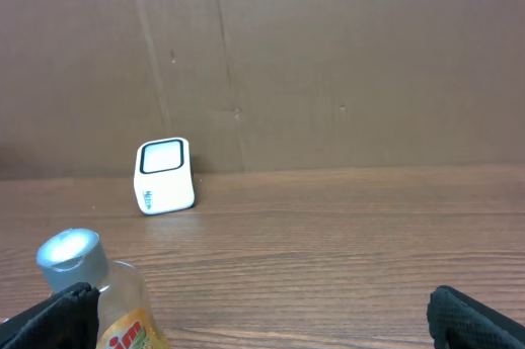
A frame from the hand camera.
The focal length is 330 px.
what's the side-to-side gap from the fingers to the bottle Left by 4.1 inches
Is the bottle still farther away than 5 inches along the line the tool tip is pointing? No
